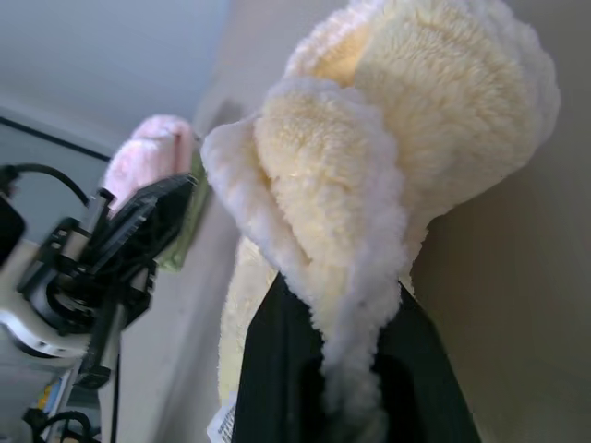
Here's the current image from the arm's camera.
**Question:** Guess how far point (440, 61) is from the lens.
**Answer:** Around 7.4 cm

**Question:** which one closer to camera, point (439, 110) or point (69, 344)?
**Answer:** Point (439, 110)

**Question:** hey which is further back, point (349, 45) or point (368, 150)
**Answer:** Point (349, 45)

**Question:** Point (107, 322) closer than point (316, 161)?
**Answer:** No

